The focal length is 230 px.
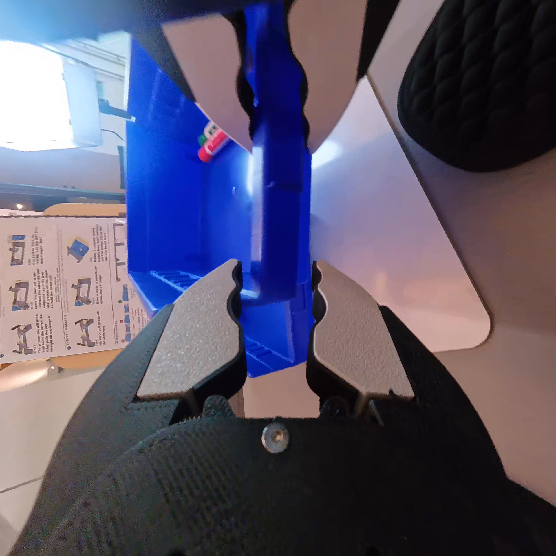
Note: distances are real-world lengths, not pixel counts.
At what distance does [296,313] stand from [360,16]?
240mm

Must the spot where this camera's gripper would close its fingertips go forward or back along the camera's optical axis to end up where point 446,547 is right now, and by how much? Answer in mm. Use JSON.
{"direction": "back", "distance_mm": 107}

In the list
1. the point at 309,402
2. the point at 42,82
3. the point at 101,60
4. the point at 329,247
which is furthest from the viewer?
the point at 101,60

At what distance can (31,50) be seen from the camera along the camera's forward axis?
0.510 meters

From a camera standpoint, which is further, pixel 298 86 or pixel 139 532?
pixel 298 86

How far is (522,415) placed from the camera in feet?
0.506

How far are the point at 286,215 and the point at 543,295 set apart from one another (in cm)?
16.5

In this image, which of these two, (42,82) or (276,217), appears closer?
(276,217)

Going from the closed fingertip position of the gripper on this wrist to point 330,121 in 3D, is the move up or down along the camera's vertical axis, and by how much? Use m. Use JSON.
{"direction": "up", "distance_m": 0.073}

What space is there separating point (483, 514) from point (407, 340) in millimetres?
43

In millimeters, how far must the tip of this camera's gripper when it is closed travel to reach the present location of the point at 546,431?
198

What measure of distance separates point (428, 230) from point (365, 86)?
164 millimetres

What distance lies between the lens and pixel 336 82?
0.103 meters

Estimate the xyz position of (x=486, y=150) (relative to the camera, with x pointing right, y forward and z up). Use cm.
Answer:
(13.3, 14.9, 8.2)

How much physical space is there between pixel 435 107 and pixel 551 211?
0.335 ft

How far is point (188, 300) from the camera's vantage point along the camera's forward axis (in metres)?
0.094

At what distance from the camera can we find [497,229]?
15.9cm

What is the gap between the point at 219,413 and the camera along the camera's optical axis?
0.187ft

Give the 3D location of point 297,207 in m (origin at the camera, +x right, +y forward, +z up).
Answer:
(0.011, 0.132, 0.040)

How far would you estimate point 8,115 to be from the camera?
0.486 m

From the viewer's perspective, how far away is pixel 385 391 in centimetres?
6.3

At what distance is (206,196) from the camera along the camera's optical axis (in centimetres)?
36.5

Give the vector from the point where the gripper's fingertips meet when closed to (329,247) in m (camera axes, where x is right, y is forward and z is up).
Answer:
(0.065, 0.148, 0.029)

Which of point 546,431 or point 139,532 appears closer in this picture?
point 139,532

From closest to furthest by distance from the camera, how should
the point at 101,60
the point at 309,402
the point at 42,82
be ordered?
the point at 309,402, the point at 42,82, the point at 101,60

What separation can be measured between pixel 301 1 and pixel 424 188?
0.546ft

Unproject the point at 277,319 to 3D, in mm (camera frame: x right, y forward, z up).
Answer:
(-1, 325, -58)
